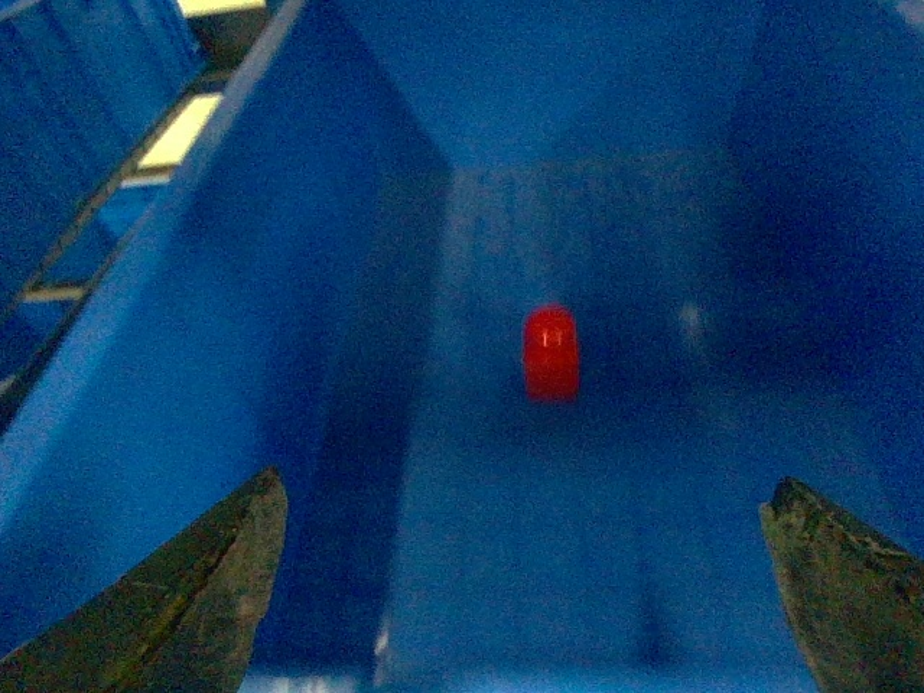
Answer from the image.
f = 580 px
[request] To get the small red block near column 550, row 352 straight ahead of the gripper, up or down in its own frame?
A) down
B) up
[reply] A)
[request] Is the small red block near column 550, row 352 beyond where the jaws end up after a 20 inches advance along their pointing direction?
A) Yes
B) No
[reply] B)
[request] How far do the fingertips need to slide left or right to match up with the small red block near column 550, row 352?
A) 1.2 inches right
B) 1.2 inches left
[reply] A)
